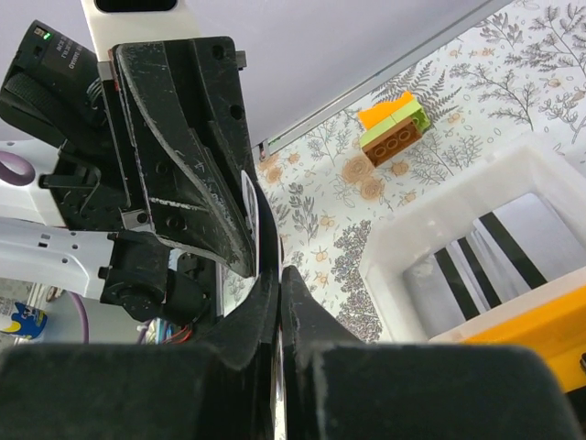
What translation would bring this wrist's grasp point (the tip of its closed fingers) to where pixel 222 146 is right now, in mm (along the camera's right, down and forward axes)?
(-29, -55, 41)

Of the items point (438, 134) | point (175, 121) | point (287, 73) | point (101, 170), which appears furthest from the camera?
point (287, 73)

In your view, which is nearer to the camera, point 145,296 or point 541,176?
point 541,176

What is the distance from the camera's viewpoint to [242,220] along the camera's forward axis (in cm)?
17.0

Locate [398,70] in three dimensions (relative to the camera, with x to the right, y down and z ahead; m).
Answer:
(0.148, -0.209, 0.559)

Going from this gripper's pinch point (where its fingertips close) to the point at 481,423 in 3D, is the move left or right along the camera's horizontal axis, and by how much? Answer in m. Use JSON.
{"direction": "right", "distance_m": 0.019}

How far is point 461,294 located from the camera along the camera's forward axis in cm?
34.2

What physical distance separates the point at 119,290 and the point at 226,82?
0.305 m

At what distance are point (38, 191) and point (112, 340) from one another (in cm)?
39.3

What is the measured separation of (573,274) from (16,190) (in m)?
0.394

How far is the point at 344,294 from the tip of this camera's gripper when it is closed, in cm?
28.2

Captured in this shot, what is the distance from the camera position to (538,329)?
0.792 ft

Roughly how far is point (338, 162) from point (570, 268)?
290mm

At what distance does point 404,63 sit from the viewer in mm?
562

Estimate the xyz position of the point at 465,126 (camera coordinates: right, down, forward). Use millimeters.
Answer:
(188, -101, 436)

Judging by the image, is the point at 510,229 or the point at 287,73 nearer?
the point at 510,229

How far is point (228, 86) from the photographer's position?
201 mm

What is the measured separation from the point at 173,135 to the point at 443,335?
0.214 m

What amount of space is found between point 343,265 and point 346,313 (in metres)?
0.056

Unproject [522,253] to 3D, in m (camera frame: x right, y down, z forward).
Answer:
(0.185, 0.027, 0.322)

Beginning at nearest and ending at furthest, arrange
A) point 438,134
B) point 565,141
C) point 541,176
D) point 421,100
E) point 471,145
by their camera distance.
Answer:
point 541,176
point 565,141
point 471,145
point 438,134
point 421,100

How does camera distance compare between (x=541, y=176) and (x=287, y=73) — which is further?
(x=287, y=73)

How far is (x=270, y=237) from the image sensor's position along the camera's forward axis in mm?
170

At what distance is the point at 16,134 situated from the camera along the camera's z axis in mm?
628

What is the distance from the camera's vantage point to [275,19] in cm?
56.3

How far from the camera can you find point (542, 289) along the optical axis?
0.247 meters

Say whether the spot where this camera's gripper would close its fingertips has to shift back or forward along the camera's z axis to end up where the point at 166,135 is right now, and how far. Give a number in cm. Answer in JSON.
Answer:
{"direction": "forward", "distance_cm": 3.3}
